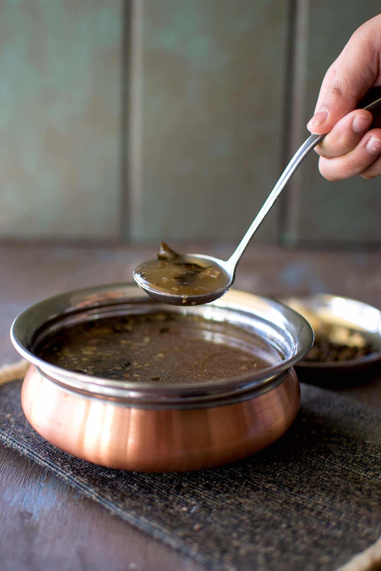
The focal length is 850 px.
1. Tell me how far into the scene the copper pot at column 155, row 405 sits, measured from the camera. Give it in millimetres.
400 mm.
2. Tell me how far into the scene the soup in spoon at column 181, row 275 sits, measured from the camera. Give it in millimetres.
487 mm.
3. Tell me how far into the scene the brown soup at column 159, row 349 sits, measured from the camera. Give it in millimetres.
482 mm.
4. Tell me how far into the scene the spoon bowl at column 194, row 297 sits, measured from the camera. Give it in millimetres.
462 mm.
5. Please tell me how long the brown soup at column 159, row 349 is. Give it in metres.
0.138 m.
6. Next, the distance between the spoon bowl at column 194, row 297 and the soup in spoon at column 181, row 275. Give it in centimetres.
2.8 cm.
